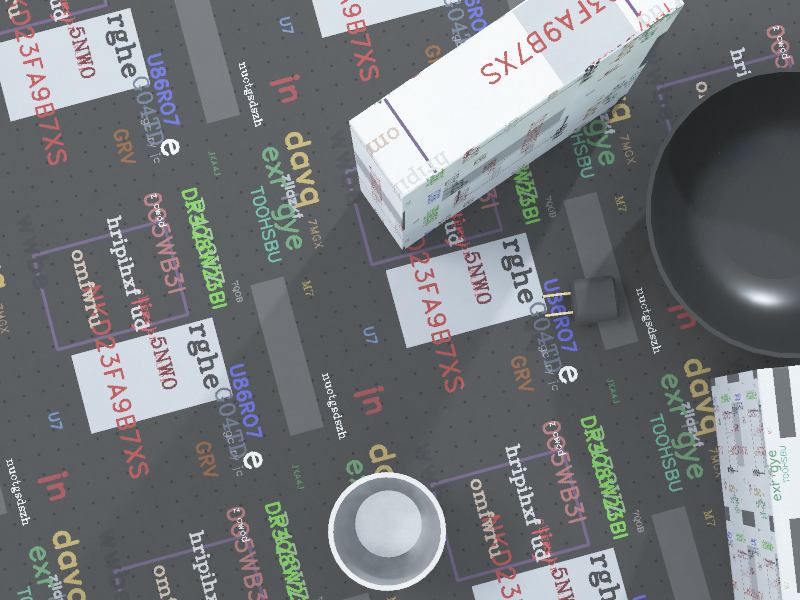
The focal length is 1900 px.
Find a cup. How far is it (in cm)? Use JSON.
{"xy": [387, 531], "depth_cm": 124.3}
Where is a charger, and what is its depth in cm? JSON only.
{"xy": [591, 300], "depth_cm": 123.7}
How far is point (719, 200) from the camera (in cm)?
125.9
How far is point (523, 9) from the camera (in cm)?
99.3
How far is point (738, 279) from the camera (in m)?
1.25
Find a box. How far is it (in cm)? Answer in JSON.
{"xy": [499, 105], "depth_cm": 98.9}
